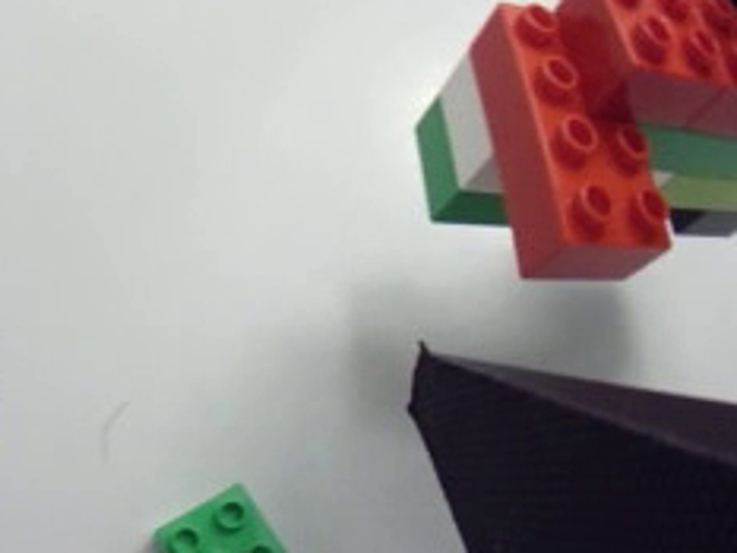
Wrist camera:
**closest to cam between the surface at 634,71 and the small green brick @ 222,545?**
I'd say the surface at 634,71.

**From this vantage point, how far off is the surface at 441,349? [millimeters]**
Around 260 millimetres.

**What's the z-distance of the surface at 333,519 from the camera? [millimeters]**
Somewhere near 232 millimetres.

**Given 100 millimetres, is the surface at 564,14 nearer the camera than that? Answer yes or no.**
no

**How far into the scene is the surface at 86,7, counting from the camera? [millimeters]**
Maybe 285 millimetres.

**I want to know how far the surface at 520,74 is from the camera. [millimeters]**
It's 153 millimetres away.

